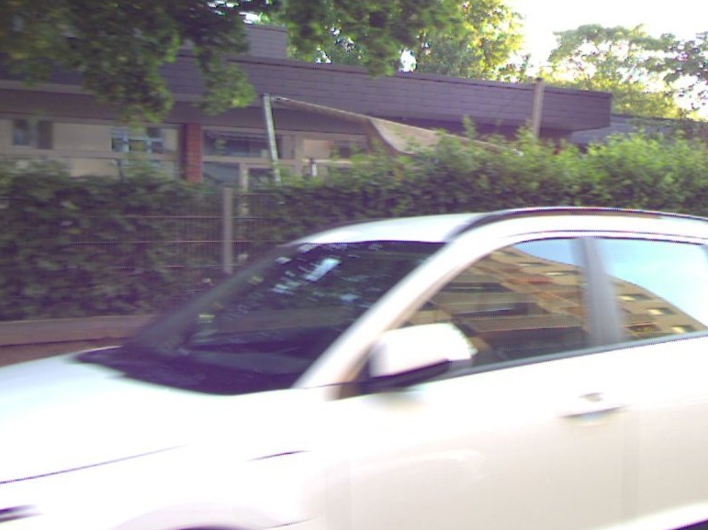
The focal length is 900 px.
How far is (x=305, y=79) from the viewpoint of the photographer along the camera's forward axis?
48.7 ft

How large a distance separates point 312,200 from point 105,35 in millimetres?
3160

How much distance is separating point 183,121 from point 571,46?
4368cm

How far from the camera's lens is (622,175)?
10114mm

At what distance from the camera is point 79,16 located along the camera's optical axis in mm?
8892

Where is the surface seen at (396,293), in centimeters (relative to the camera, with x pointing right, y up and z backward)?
(13, -8, -268)

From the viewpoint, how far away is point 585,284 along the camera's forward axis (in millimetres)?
3224

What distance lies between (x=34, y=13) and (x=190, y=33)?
272cm

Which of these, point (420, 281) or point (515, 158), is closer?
point (420, 281)

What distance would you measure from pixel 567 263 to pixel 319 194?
5.41 meters

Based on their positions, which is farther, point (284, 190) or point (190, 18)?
point (190, 18)

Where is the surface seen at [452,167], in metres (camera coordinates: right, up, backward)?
(0.99, 0.96, -9.07)

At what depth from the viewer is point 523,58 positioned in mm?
59633

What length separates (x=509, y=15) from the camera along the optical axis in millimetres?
57288

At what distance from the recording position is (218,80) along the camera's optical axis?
1055 centimetres

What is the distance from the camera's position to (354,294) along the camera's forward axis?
8.77 feet

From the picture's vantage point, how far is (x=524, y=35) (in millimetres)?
58757

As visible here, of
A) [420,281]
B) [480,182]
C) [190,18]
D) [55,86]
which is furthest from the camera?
[55,86]

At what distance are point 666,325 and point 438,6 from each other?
7.65 m

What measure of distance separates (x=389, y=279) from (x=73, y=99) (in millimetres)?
12492

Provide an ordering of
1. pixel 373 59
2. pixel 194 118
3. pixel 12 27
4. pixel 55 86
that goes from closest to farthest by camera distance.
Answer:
pixel 12 27, pixel 373 59, pixel 55 86, pixel 194 118

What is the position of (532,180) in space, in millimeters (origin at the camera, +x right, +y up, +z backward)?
(1910, 879, -9600)

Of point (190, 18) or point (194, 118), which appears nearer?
point (190, 18)
